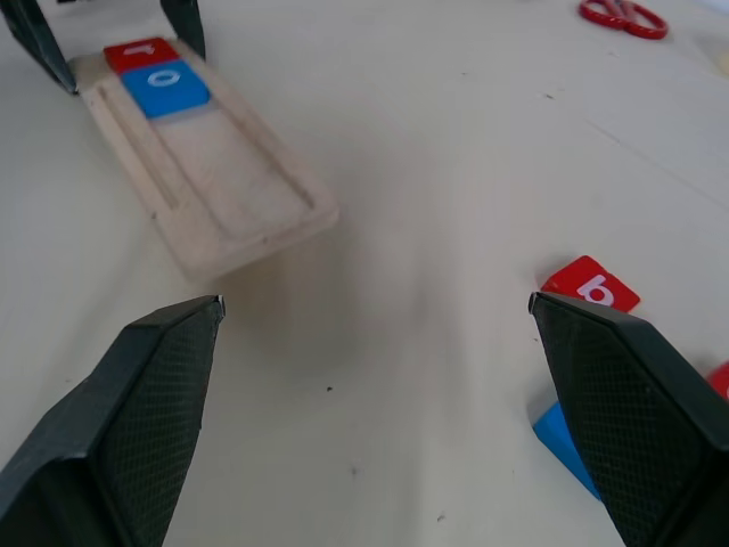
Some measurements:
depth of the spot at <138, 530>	0.063 m
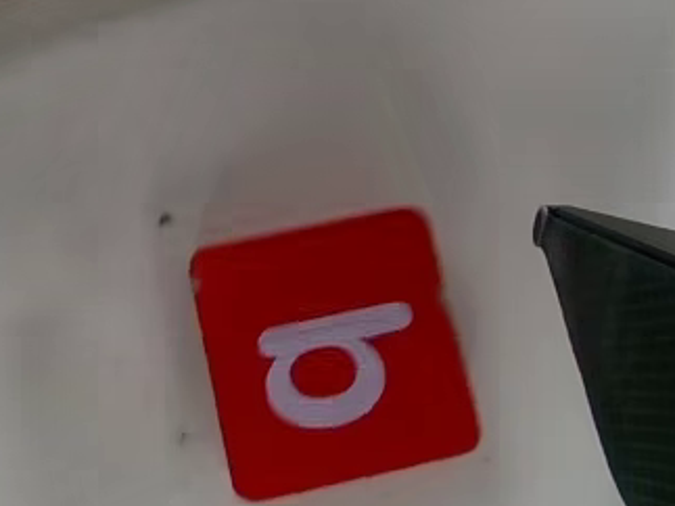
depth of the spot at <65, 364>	0.115 m
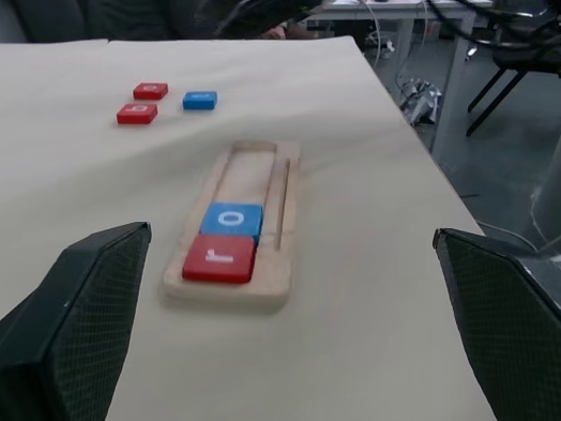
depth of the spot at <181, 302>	0.189 m
